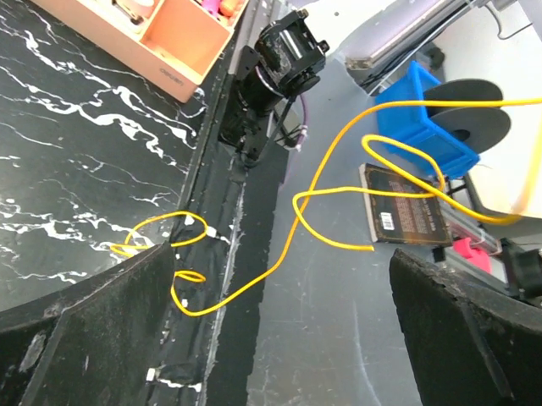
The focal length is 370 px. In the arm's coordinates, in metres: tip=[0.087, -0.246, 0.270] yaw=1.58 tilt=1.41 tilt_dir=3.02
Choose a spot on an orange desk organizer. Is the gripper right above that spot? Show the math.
Orange desk organizer: pixel (172, 46)
Spot straight below the gripper: (98, 329)
Offset right in the picture: about 0.005 m
Offset up in the picture: about 0.355 m
Picture right, in the arm's axes = (cos(yaw), sin(yaw)) = (cos(1.58), sin(1.58)) = (-0.009, 1.000)
Picture up, in the arm's axes = (-sin(yaw), cos(yaw)) = (-1.000, -0.009)
Move = offset right * picture right + offset up * picture up = 0.005 * (-0.009, 1.000) + 0.355 * (-1.000, -0.009) = (-0.355, 0.002) m
Target = tip + move = (0.087, -0.246) + (-0.355, 0.002) = (-0.268, -0.244) m
Distance to move = sqrt((-0.355)^2 + 0.002^2) = 0.355 m
Lined up (within 0.02 m)? 0.355 >= 0.02, so no
